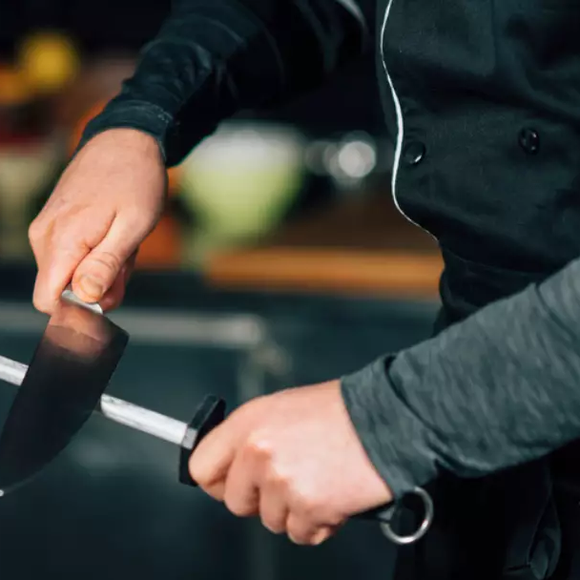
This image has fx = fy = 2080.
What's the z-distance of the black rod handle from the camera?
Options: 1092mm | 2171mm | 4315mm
1092mm
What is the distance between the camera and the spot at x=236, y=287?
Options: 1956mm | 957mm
1956mm
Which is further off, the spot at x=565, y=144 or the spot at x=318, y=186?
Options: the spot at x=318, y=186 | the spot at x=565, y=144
the spot at x=318, y=186
